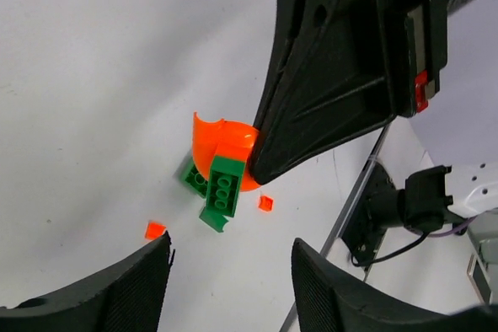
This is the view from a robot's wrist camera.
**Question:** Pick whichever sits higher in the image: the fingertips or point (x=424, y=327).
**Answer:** the fingertips

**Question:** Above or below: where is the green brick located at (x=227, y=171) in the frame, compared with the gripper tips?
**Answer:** above

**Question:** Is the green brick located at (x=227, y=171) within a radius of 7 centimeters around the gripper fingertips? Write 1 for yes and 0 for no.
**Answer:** 1

